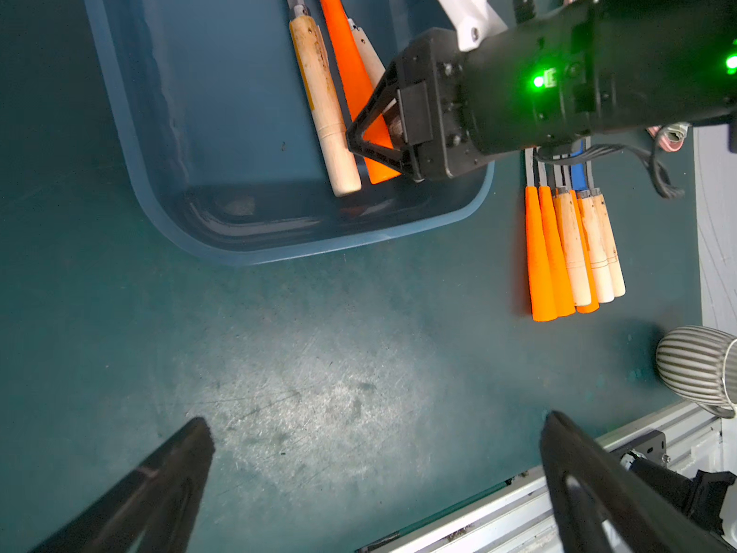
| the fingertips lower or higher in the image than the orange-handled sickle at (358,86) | lower |
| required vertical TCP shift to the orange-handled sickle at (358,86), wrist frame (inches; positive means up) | 3.7 |
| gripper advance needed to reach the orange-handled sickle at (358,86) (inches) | 9.0 |
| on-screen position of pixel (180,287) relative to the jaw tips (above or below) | above |
